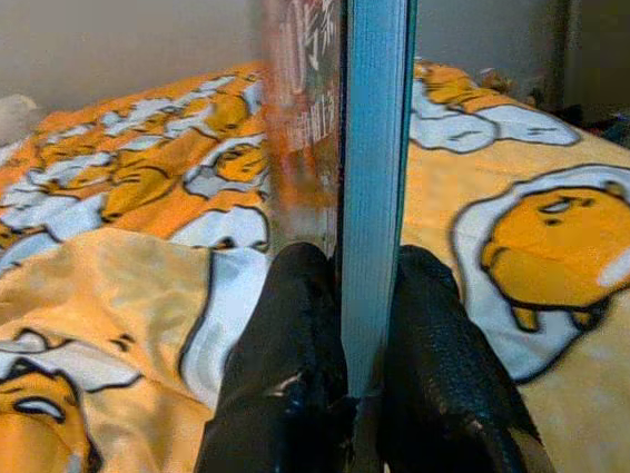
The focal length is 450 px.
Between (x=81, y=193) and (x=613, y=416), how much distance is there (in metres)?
0.700

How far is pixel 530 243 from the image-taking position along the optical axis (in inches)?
13.97

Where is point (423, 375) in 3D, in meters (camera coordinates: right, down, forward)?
(0.015, 0.019, 0.061)

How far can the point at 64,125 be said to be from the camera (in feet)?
3.612

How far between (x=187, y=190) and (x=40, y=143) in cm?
62.8

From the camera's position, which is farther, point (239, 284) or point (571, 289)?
point (239, 284)

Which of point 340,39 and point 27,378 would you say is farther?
point 27,378

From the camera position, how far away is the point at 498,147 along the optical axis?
492 mm

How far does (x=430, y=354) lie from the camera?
62 millimetres

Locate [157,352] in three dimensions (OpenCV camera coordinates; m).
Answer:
(-0.113, 0.083, 0.324)

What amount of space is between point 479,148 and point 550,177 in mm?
98

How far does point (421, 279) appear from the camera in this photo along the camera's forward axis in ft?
0.245

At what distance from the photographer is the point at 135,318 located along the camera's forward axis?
345 millimetres

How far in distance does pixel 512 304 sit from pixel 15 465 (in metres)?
0.324

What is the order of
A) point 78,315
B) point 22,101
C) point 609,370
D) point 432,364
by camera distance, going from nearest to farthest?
1. point 432,364
2. point 609,370
3. point 78,315
4. point 22,101

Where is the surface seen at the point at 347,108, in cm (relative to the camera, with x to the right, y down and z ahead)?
(0.5, -1.9, 6.7)

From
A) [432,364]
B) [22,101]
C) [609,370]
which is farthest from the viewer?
[22,101]

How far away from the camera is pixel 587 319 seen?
293 millimetres

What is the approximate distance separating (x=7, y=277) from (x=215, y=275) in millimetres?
193

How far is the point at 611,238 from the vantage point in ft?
1.122

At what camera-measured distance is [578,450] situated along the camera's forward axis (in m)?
0.248

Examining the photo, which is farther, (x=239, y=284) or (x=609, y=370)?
(x=239, y=284)

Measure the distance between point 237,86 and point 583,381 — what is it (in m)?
0.932
